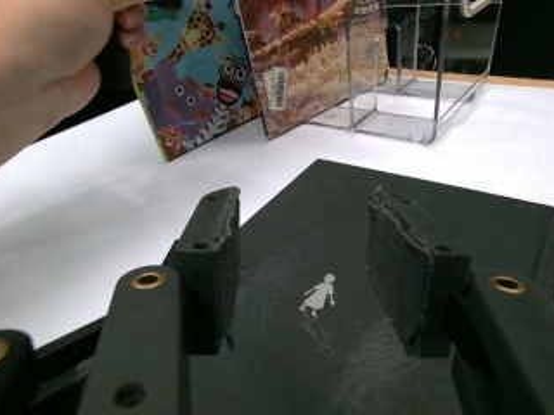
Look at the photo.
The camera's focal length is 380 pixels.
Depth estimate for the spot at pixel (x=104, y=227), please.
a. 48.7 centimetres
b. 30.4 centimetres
b. 30.4 centimetres
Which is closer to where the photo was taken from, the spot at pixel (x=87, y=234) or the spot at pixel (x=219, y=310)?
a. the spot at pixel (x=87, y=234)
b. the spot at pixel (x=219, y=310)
b. the spot at pixel (x=219, y=310)
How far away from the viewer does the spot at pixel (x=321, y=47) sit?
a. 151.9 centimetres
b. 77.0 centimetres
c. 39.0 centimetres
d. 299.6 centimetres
c. 39.0 centimetres
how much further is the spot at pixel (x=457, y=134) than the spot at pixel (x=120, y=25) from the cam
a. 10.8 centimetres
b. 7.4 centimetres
b. 7.4 centimetres
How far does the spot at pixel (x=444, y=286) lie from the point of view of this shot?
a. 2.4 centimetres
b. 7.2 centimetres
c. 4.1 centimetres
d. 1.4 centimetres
b. 7.2 centimetres
